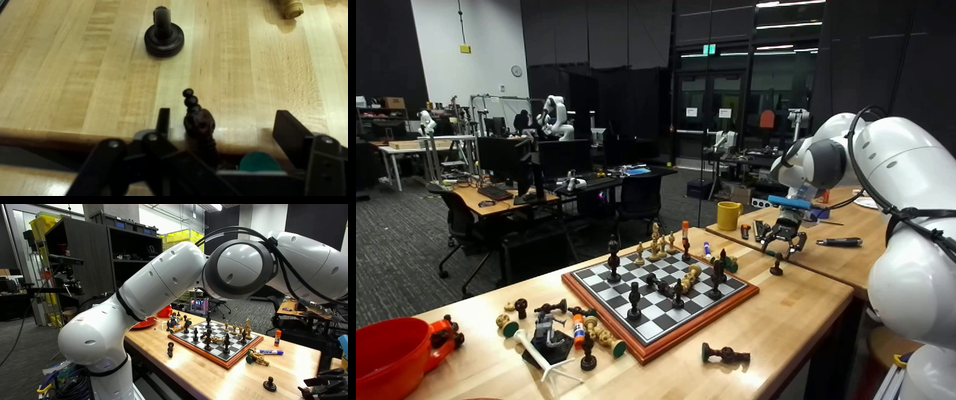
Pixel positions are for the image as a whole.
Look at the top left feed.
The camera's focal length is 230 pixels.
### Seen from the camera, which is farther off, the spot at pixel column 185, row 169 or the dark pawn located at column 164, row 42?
The dark pawn located at column 164, row 42

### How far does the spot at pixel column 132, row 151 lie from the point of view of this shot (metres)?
Approximately 0.115 m

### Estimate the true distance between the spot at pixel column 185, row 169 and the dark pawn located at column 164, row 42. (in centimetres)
Approximately 13.4 cm

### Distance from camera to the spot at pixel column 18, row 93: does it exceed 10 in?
No

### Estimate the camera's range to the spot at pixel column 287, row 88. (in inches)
Approximately 7.3 in

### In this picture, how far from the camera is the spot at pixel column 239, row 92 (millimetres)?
Approximately 186 mm

